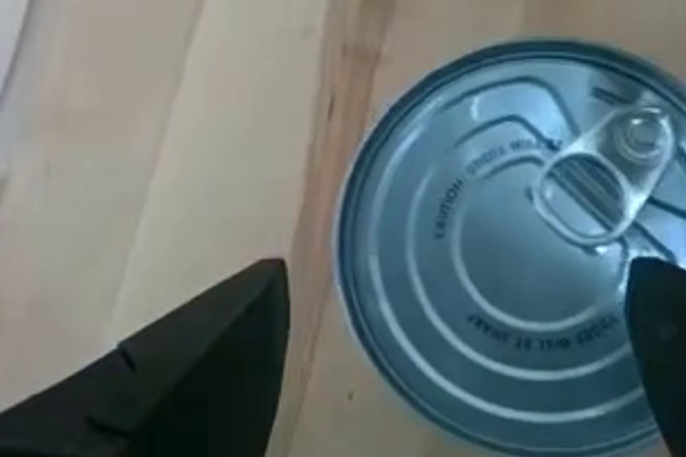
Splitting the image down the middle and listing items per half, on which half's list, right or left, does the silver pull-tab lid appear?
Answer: right
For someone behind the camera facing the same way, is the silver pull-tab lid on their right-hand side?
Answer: yes
